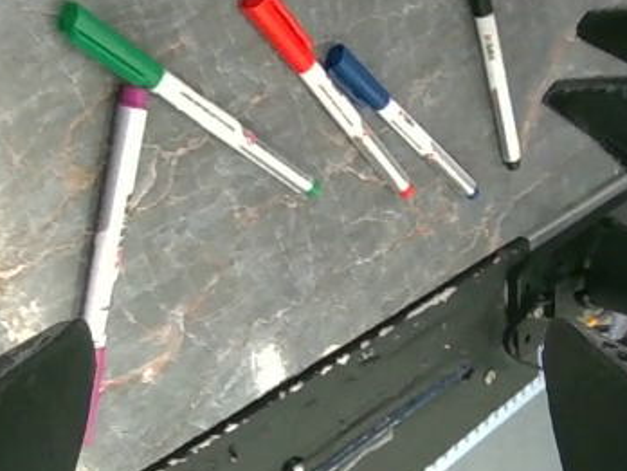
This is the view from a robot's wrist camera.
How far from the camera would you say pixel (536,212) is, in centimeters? Around 51.5cm.
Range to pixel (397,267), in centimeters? Around 42.9cm.
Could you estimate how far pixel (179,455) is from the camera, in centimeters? Around 35.7cm.
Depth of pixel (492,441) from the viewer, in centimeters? Around 54.3cm.
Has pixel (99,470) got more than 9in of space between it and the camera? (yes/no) Yes.
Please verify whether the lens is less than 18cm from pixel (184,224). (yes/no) No.
